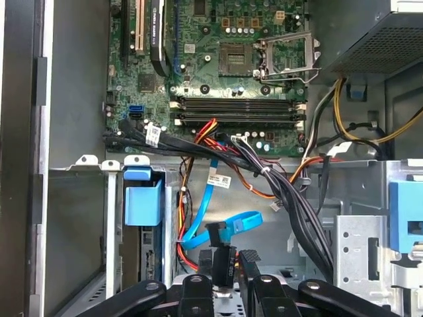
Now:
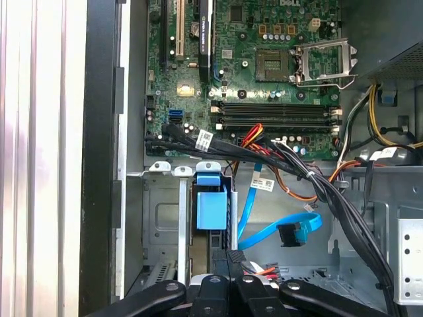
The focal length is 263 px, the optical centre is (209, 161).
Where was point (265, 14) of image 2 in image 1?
[229, 7]
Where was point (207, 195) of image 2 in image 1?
[136, 190]
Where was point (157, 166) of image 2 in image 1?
[84, 159]
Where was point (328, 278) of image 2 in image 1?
[294, 278]
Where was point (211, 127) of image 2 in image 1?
[172, 123]
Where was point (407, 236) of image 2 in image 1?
[346, 233]
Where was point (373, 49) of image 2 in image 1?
[333, 41]
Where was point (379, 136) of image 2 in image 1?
[343, 131]
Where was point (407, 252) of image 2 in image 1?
[346, 250]
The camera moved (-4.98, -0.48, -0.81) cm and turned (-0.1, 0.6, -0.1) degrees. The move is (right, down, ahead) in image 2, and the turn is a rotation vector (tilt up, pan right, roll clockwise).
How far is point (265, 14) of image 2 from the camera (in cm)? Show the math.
Match in image 1: (229, 7)
Lens distortion: small
With the camera's turn undone = (229, 7) rotated by (0.1, -0.6, 0.1) degrees = (227, 7)
Shift in x = 227 - 265 = -38 px
Pixels from centre = 227 - 209 = 18 px
Depth = (focal length × move right - pixels from centre × move ahead) / shift = (263 × (-4.98) - 18 × (-0.81)) / (-38) = (-1309.74 - (-14.58)) / (-38) = -1295.16 / (-38) = 34.1 cm
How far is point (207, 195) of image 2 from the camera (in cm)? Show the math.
Match in image 1: (136, 190)
Lens distortion: small
With the camera's turn undone = (136, 190) rotated by (0.1, -0.6, 0.1) degrees = (133, 189)
Shift in x = 133 - 207 = -74 px
Pixels from centre = 133 - 209 = -76 px
Depth = (focal length × move right - pixels from centre × move ahead) / shift = (263 × (-4.98) - (-76) × (-0.81)) / (-74) = (-1309.74 - 61.56) / (-74) = -1371.3 / (-74) = 18.5 cm
